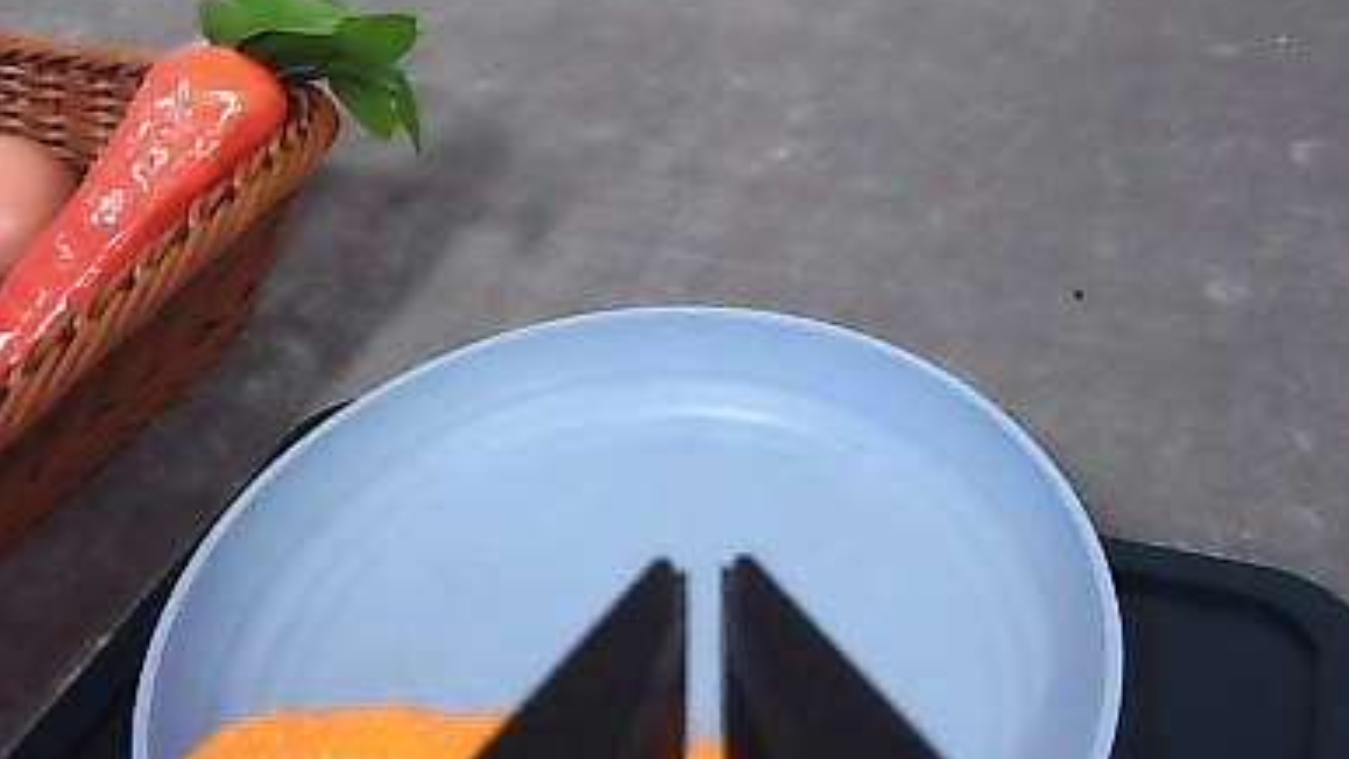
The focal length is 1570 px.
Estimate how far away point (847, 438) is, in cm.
38.5
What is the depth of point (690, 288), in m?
0.47
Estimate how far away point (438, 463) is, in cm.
39.1
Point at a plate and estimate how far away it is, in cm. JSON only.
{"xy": [424, 554], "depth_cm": 37.5}
